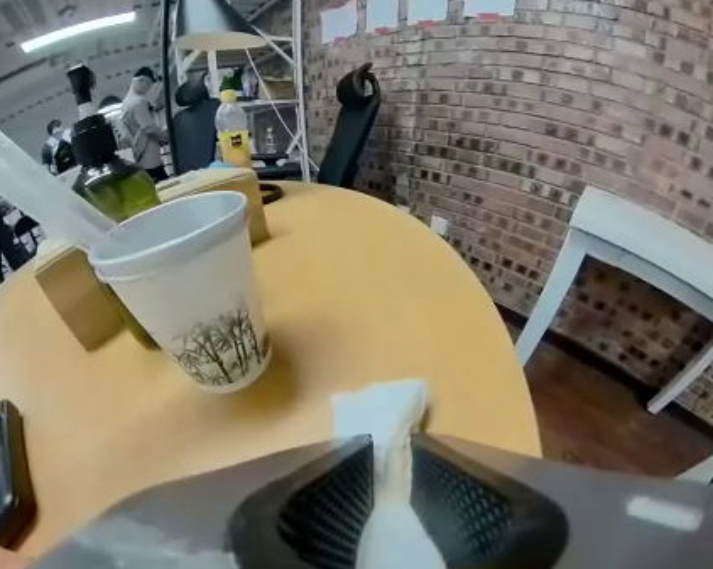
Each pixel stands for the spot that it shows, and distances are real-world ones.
The estimated distance from the point at 494,254 to the point at 188,144 is 183.2 centimeters.
The depth of the tissue near 387,446 is 10.1 centimeters.
The point at 286,120 has a depth from the camera of 188.2 centimeters.
The point at 173,284 lies at roughly 8.7 centimeters from the camera.
Looking through the camera, the point at 188,144 is about 133.7 centimeters away.
